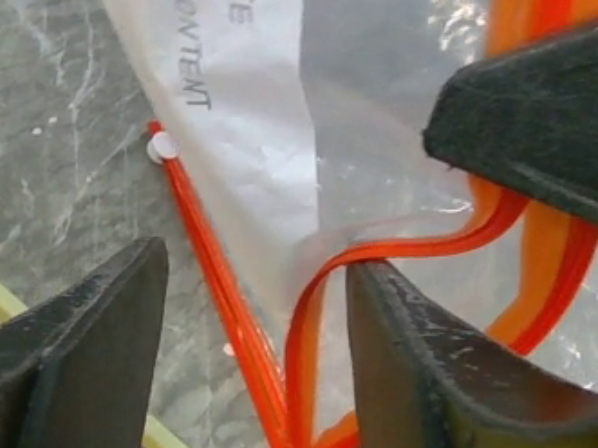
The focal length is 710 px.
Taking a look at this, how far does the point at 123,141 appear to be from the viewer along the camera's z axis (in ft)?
1.20

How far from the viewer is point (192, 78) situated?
0.389 feet

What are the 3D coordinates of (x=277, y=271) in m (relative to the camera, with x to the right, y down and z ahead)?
(-0.004, 0.009, 0.135)

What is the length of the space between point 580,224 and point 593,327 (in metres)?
0.39

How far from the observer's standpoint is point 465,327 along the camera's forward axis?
0.11 meters

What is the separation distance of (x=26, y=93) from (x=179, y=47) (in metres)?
0.27

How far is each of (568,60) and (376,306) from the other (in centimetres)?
5.1

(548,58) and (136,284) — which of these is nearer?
(548,58)

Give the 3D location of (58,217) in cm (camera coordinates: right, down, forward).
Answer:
(-11.5, -0.3, 33.6)

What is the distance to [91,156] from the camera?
0.36m

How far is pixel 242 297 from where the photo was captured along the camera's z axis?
0.12 meters

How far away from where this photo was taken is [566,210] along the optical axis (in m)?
0.10

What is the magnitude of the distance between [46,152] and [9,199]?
1.23 inches

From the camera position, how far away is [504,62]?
0.10 metres

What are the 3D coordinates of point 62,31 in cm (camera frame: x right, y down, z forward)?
(-13.0, -10.5, 37.7)

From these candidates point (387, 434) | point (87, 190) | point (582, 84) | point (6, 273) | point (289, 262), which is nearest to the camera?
point (387, 434)

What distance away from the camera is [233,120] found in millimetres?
122

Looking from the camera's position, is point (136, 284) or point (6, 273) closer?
point (136, 284)

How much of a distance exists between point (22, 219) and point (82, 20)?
12.6 cm

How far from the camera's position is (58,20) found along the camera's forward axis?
0.38 meters

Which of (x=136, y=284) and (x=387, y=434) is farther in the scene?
(x=136, y=284)

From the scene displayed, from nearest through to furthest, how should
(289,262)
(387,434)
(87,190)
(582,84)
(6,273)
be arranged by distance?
(387,434), (582,84), (289,262), (6,273), (87,190)
